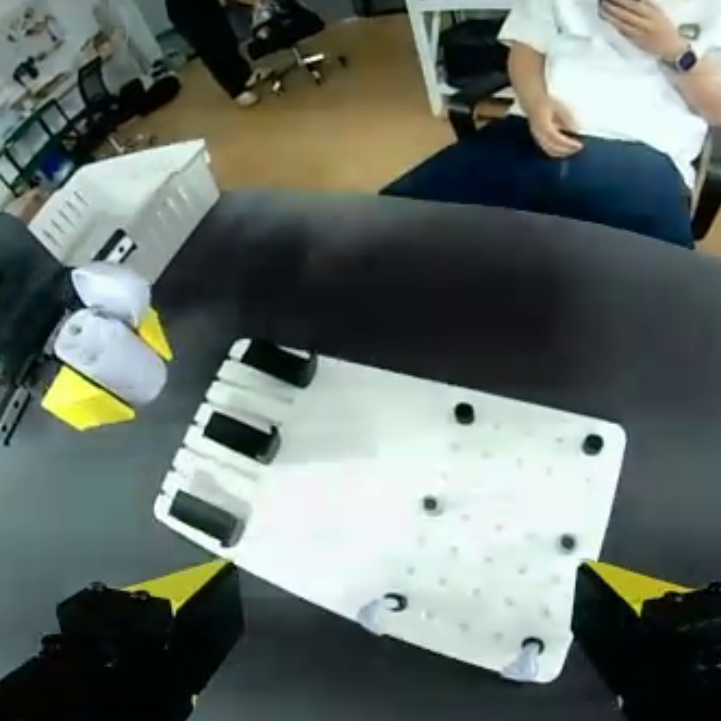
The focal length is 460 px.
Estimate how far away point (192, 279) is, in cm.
41.5
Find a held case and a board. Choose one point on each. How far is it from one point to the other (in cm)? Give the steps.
Held case: at (111, 355), depth ≈ 13.4 cm
Board: at (405, 491), depth ≈ 27.3 cm
Difference in the image plane ≈ 12.0 cm
Depth difference = 27.3 - 13.4 = 13.9 cm
Distance = sqrt(difference in the image plane^2 + depth difference^2) = sqrt(12.0^2 + 13.9^2) = 18.4 cm
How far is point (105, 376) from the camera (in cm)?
13.5
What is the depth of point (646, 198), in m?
0.649
